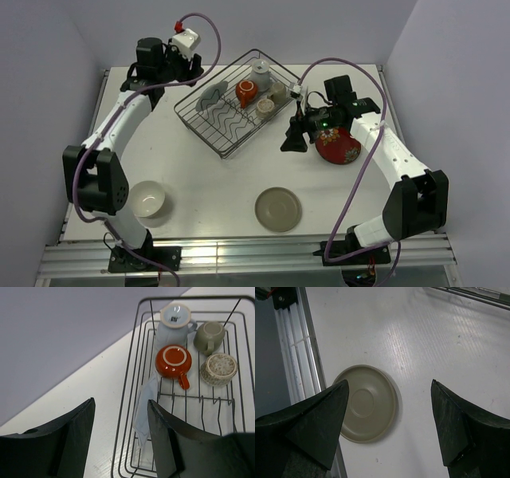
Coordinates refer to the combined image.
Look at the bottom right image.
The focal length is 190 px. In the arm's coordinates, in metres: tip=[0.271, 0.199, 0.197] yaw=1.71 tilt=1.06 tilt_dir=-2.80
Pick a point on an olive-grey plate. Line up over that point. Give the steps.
Olive-grey plate: at (366, 410)
Where the gripper would land: (432, 388)
Gap right in the image ~ -0.125 m
Gap up in the image ~ -0.040 m
Image right, in the arm's axes = (cos(yaw), sin(yaw)) = (cos(1.71), sin(1.71)) = (-0.139, 0.990)
Image up, in the arm's axes = (-sin(yaw), cos(yaw)) = (-0.990, -0.139)
Move = gap right * image right + gap up * image up = -0.125 * (-0.139, 0.990) + (-0.040) * (-0.990, -0.139) = (0.057, -0.118) m
Goal = tip + move = (0.271, 0.199) + (0.057, -0.118) = (0.328, 0.081) m
Length of the move = sqrt(0.057**2 + (-0.118)**2) = 0.131 m
Lined up before the move (within 0.02 m)? 0.131 >= 0.02, so no
